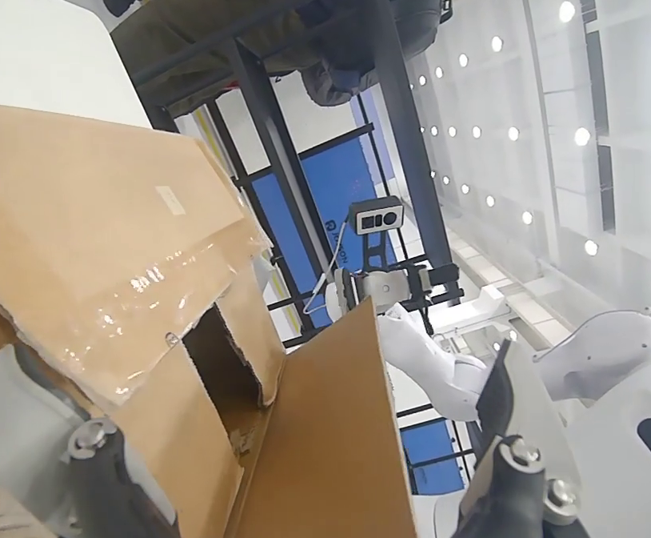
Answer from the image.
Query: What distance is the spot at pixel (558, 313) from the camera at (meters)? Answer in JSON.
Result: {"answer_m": 5.93}
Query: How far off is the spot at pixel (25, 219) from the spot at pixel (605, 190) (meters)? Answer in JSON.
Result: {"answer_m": 6.47}
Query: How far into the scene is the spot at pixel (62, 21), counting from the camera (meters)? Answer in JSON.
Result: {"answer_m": 0.51}
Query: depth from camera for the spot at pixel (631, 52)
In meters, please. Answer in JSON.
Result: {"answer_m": 4.55}
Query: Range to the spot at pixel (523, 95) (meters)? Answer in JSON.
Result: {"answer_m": 5.94}
